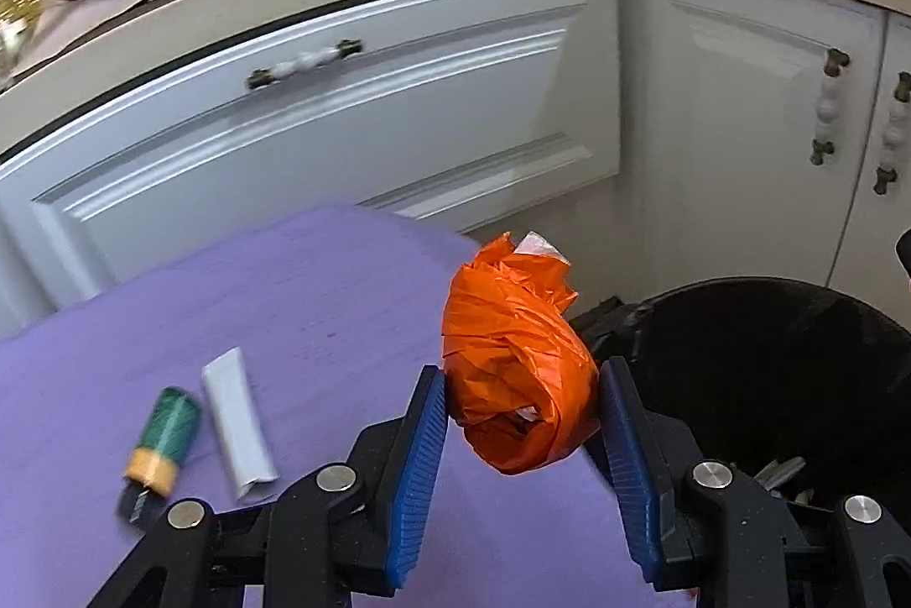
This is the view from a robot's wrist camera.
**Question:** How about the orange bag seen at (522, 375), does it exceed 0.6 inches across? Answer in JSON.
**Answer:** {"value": true}

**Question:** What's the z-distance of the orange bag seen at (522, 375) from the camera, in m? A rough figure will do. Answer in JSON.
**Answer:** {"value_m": 0.11}

